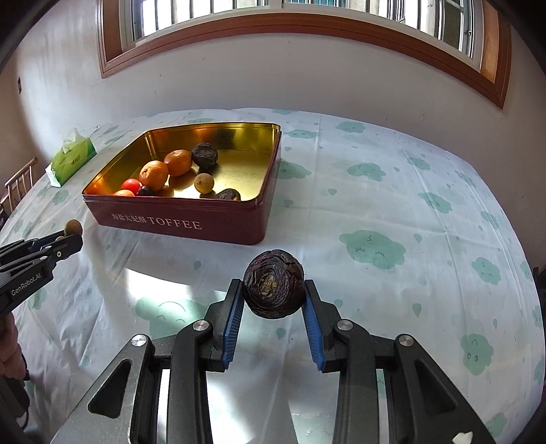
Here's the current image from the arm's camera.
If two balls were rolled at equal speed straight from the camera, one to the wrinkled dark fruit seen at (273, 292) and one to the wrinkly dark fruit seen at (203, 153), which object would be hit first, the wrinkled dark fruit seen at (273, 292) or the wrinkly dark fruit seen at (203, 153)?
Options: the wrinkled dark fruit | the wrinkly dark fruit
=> the wrinkled dark fruit
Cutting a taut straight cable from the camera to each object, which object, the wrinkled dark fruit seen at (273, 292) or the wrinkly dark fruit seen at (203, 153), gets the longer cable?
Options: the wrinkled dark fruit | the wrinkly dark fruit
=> the wrinkly dark fruit
